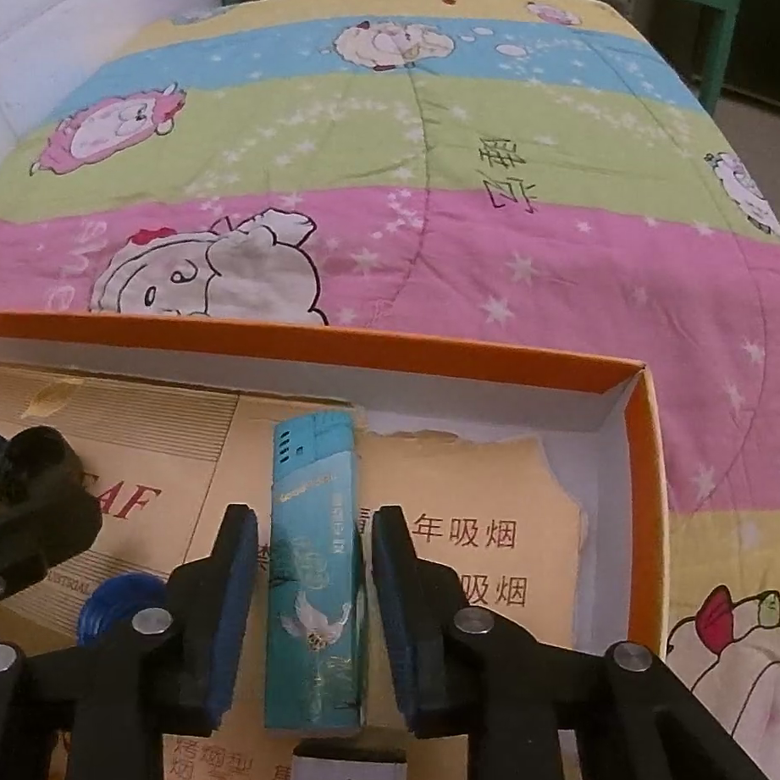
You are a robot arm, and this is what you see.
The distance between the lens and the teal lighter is 113 millimetres.
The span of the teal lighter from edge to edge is 22 millimetres.
